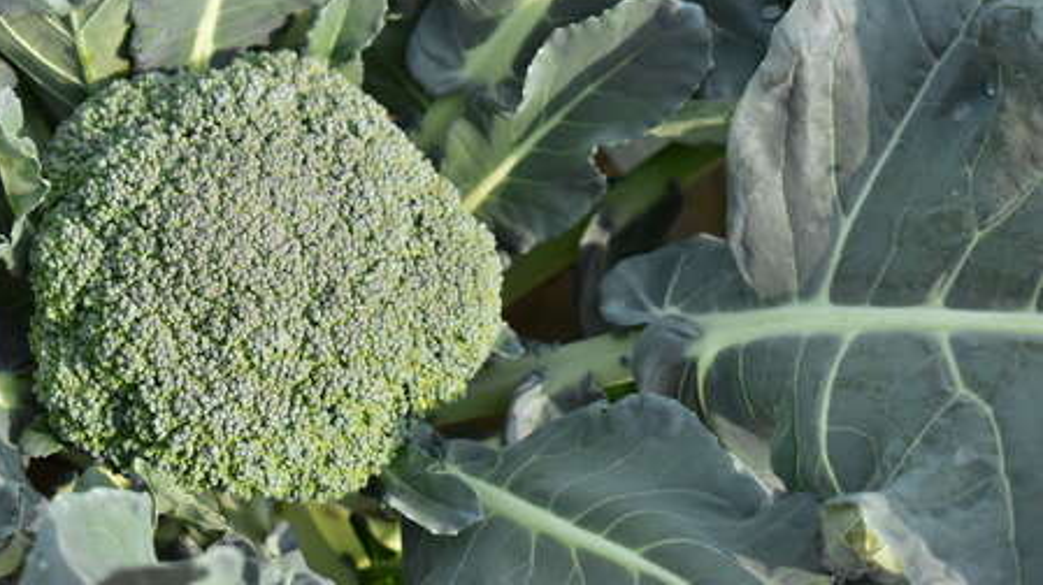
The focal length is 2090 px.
Estimate the camera's range to the broccoli crown seen at (252, 279). In centimetres, please. Answer: Approximately 59.3 cm
Depth of the spot at (289, 449) from the viewer? In centimetres, please. Answer: Approximately 59.9 cm
Please compute the straight-line distance between the plant stem seen at (616, 207) and the green leaf seen at (577, 114). In centimetres, please. Answer: Approximately 8.7 cm
Estimate the true distance between the spot at (382, 226) and the broccoli crown seen at (252, 279). In centimetres, please. Answer: Approximately 4.5 cm
Tell me how far into the scene the plant stem seen at (616, 207) sits, measured from the camera. In centimetres, please. Answer: Approximately 72.8 cm
the depth at the green leaf seen at (577, 114)? In centimetres, please. Answer: Approximately 64.9 cm
What depth would a depth sensor at the camera report for the spot at (500, 186)? In centimetres, please. Answer: Approximately 67.1 cm
Estimate how far from the lens the spot at (507, 168) is. In centimetres, please. Answer: Approximately 66.6 cm
